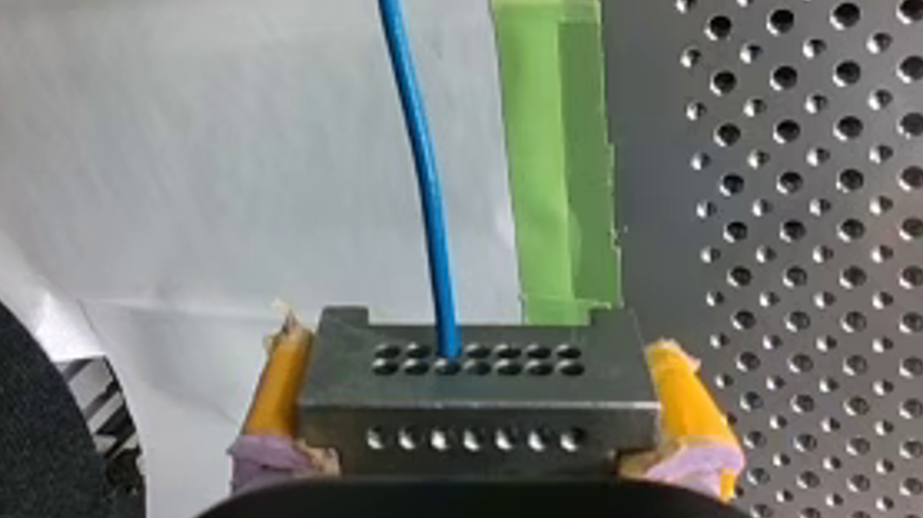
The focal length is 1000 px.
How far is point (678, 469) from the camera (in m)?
0.120
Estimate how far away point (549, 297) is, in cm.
42.0
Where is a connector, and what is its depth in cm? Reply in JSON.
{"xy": [473, 400], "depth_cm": 12.0}
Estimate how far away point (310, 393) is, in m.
0.122
